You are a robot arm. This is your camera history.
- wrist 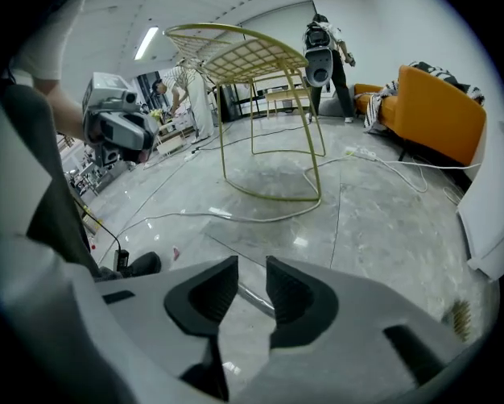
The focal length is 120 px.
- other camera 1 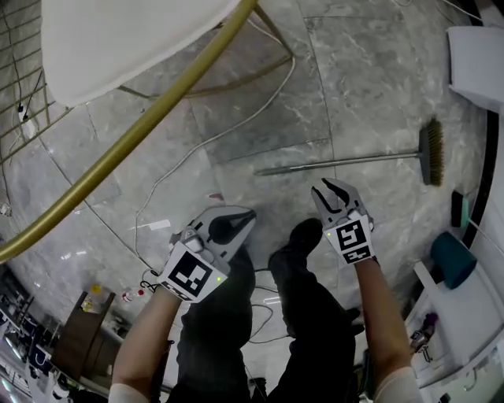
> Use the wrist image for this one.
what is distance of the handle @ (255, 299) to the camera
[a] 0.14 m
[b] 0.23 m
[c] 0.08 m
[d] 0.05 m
b
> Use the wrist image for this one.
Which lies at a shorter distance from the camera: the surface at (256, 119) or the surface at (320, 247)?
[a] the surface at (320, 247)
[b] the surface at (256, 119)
a
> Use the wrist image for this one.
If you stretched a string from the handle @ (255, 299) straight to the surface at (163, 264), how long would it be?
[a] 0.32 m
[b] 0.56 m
a
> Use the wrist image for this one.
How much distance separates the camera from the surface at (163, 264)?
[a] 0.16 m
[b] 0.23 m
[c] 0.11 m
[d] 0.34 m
d
